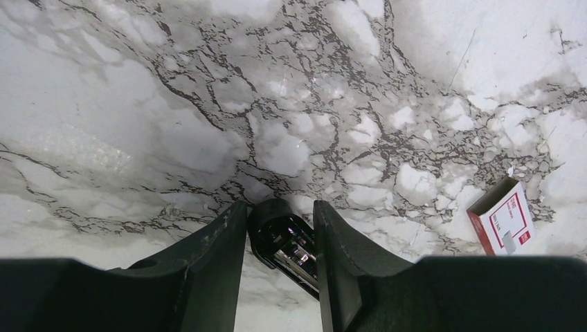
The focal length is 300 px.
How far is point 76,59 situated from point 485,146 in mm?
226

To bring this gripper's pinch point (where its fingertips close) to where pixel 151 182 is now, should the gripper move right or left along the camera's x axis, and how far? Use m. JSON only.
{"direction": "left", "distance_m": 0.058}

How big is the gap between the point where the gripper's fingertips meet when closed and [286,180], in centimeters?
1.5

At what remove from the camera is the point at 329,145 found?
158 mm

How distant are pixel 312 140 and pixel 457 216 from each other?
133 mm

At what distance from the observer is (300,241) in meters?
0.14

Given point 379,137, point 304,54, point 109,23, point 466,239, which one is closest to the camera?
point 109,23

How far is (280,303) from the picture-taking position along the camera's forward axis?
18.8cm

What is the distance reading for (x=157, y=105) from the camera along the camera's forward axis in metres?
0.12

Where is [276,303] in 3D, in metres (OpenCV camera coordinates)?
(-0.012, 0.084, 0.187)

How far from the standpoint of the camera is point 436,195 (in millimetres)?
198

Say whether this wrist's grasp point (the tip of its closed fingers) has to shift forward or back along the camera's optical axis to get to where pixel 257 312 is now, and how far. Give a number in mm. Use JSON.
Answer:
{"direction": "forward", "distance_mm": 35}

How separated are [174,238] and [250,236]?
4.1 centimetres

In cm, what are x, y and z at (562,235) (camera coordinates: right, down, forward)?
(24.5, 6.1, 27.3)

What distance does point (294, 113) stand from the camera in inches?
5.71

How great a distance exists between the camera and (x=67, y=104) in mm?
114

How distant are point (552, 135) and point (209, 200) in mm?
243

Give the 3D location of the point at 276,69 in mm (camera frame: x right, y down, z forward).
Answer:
(-9, -45, 135)

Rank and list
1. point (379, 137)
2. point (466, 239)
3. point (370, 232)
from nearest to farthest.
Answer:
point (379, 137) → point (370, 232) → point (466, 239)

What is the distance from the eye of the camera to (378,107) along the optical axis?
0.16 metres

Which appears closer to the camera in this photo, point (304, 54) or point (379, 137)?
point (304, 54)

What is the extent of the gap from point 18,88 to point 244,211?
95 mm

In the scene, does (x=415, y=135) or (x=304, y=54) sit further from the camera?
(x=415, y=135)

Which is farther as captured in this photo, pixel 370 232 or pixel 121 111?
pixel 370 232

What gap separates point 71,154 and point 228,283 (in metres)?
0.08

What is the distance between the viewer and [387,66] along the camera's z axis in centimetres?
15.2

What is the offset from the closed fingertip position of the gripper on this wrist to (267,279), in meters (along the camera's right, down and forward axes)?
(-0.010, 0.047, 0.028)
